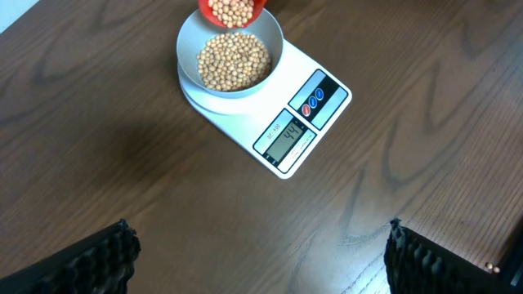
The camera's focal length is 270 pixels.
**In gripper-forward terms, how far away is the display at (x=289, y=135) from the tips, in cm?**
Roughly 24.3 cm.

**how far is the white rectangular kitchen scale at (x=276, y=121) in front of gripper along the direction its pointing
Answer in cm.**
Roughly 25.0 cm.

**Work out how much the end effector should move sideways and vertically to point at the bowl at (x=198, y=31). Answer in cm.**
Left by 7.8 cm; up by 5.7 cm.

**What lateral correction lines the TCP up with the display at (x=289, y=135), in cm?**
Right by 3.5 cm.

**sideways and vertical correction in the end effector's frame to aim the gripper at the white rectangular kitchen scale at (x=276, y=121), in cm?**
Right by 1.8 cm; down by 4.8 cm.

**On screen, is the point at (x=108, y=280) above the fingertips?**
No.

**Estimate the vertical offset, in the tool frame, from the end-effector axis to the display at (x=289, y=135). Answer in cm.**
Down by 6.6 cm.

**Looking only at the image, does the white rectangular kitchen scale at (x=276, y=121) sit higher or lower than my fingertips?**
Higher.

